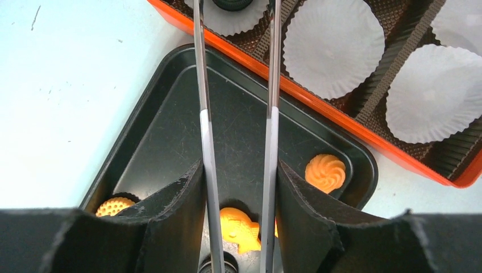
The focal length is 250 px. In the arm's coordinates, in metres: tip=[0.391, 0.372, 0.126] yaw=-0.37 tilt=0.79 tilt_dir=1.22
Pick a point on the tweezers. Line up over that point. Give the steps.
Tweezers: pixel (199, 33)
Going straight down, the gripper lands at: (242, 142)
Offset right in the image ≈ -0.025 m
Offset up in the image ≈ 0.077 m
Image right, in the arm's axes = (cos(yaw), sin(yaw)) = (cos(-0.37), sin(-0.37)) = (0.932, -0.362)
Image up, in the arm's axes = (-sin(yaw), cos(yaw)) = (0.362, 0.932)
Move = offset right × image right + offset up × image up = -0.025 × (0.932, -0.362) + 0.077 × (0.362, 0.932) = (0.005, 0.081) m
Goal = tip + move = (0.391, 0.372) + (0.005, 0.081) = (0.396, 0.453) m
Length of the move = √(0.005² + 0.081²) = 0.081 m
Lined up to begin with (within 0.02 m)? 0.081 ≥ 0.02, so no
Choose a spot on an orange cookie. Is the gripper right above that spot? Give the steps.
Orange cookie: pixel (325, 170)
Going straight down, the gripper lands at: (242, 142)
Offset right in the image ≈ 0.085 m
Offset up in the image ≈ -0.027 m
Image right, in the arm's axes = (cos(yaw), sin(yaw)) = (cos(-0.37), sin(-0.37)) = (0.932, -0.362)
Image up, in the arm's axes = (-sin(yaw), cos(yaw)) = (0.362, 0.932)
Move = offset right × image right + offset up × image up = 0.085 × (0.932, -0.362) + (-0.027) × (0.362, 0.932) = (0.069, -0.056) m
Goal = tip + move = (0.391, 0.372) + (0.069, -0.056) = (0.460, 0.316) m
Length of the move = √(0.069² + (-0.056)²) = 0.089 m
Lined up (within 0.02 m)? 0.089 ≥ 0.02, so no
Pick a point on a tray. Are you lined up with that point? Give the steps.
Tray: pixel (156, 151)
Going straight down, the gripper lands at: (242, 142)
Offset right in the image ≈ -0.091 m
Offset up in the image ≈ -0.009 m
Image right, in the arm's axes = (cos(yaw), sin(yaw)) = (cos(-0.37), sin(-0.37)) = (0.932, -0.362)
Image up, in the arm's axes = (-sin(yaw), cos(yaw)) = (0.362, 0.932)
Move = offset right × image right + offset up × image up = -0.091 × (0.932, -0.362) + (-0.009) × (0.362, 0.932) = (-0.088, 0.025) m
Goal = tip + move = (0.391, 0.372) + (-0.088, 0.025) = (0.303, 0.397) m
Length of the move = √((-0.088)² + 0.025²) = 0.091 m
Lined up (within 0.02 m)? 0.091 ≥ 0.02, so no
